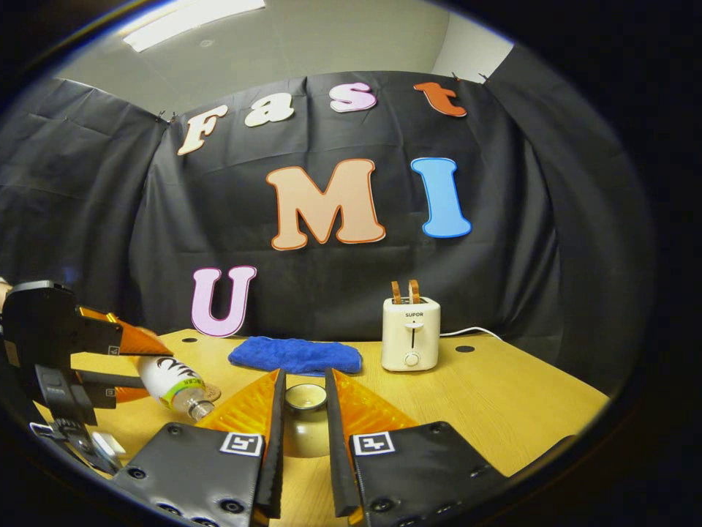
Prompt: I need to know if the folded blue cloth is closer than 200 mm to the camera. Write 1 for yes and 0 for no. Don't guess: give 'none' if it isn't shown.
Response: 0

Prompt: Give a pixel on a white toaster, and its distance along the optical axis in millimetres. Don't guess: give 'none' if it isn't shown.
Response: <410, 333>, 443 mm

